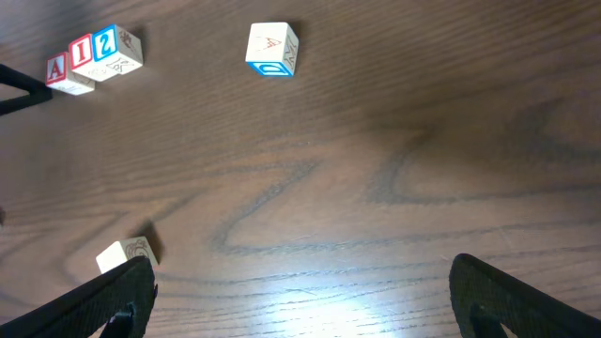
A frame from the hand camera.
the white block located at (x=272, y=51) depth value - 22cm
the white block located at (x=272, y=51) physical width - 4cm
